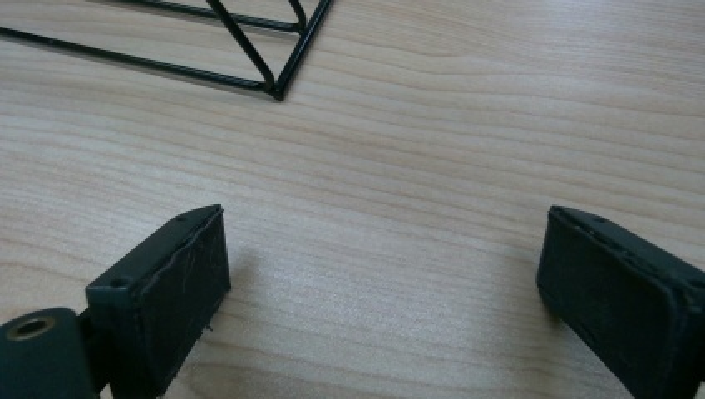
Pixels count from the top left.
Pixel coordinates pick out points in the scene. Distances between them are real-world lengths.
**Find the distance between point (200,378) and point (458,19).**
6.2in

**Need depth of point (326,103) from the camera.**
5.1in

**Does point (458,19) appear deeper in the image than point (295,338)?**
yep

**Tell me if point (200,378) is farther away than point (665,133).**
nope

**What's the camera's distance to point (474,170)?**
4.6in

